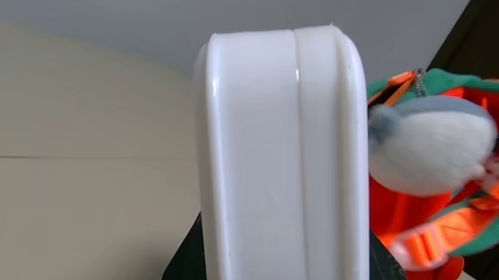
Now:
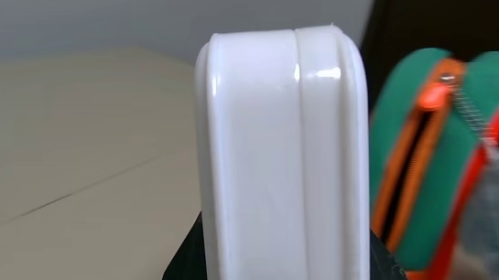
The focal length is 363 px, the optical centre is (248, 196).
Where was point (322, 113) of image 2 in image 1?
moved
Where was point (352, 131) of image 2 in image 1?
moved
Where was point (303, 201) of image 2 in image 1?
moved
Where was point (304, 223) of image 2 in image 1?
moved
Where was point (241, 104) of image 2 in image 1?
moved
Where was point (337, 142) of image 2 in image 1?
moved
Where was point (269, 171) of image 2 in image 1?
moved
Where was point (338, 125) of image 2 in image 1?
moved
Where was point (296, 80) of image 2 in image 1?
moved
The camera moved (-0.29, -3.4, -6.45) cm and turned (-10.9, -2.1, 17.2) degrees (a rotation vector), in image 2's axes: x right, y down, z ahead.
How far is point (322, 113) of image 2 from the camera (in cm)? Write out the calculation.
Match in image 1: it moved, so can't triangulate
Depth ~ 6.4 cm
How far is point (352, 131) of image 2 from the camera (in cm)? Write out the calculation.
Match in image 1: it moved, so can't triangulate
Depth ~ 6.4 cm
